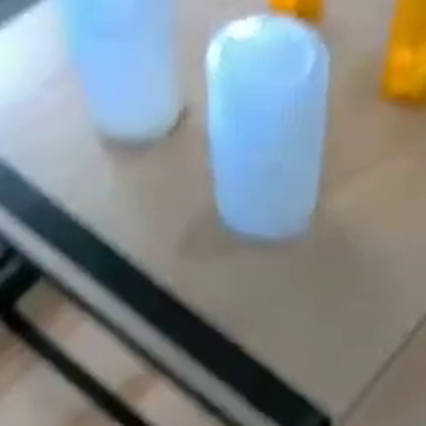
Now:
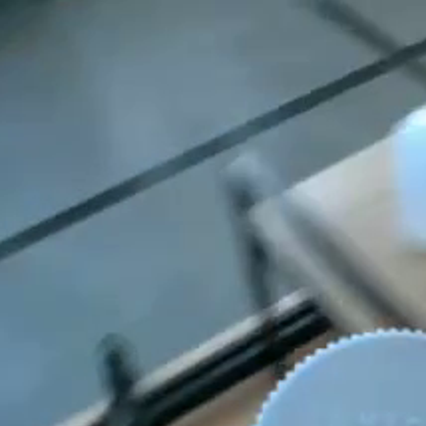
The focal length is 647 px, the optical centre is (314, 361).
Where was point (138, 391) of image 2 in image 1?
out of view
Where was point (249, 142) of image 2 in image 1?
out of view
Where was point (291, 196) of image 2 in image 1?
out of view
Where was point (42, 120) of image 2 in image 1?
out of view
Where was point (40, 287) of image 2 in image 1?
out of view
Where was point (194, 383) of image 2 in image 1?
out of view
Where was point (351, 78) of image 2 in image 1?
out of view
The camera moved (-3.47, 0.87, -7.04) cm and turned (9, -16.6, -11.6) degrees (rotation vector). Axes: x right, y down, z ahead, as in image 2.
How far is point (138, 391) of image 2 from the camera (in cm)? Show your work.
In image 1: out of view, so can't triangulate
Estimated depth ≈ 44.1 cm
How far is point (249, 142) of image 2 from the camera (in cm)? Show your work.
In image 1: out of view, so can't triangulate
Estimated depth ≈ 196.9 cm
